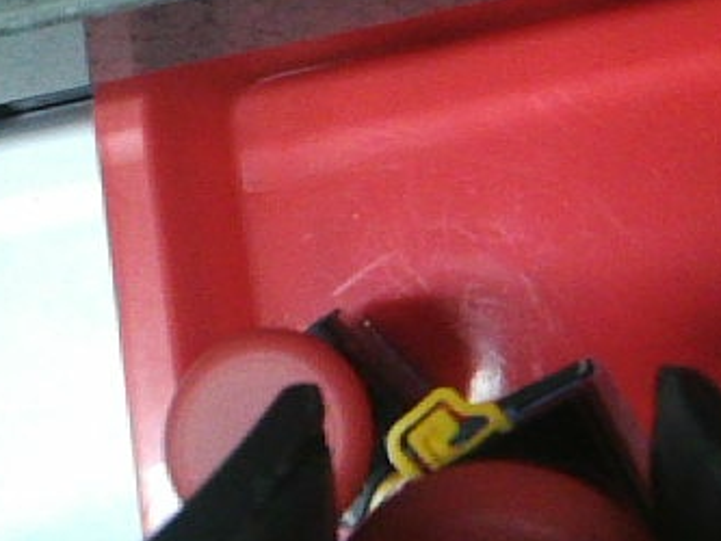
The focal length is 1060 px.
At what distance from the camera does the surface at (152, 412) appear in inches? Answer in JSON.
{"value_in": 9.7}

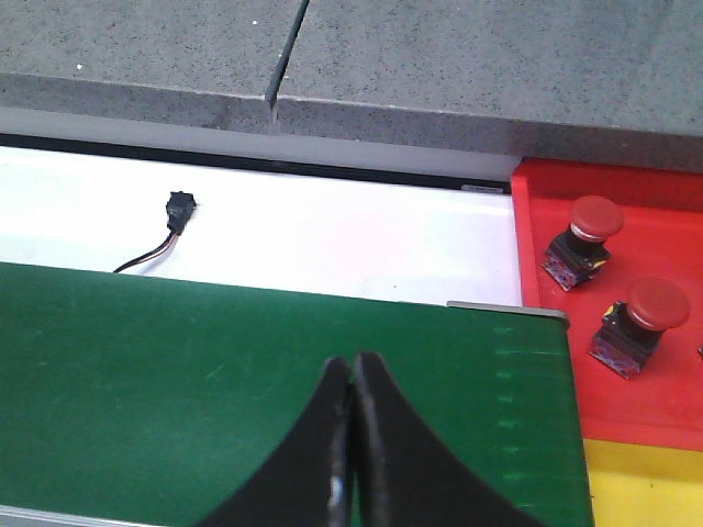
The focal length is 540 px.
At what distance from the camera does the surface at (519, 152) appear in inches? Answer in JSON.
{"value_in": 18.0}

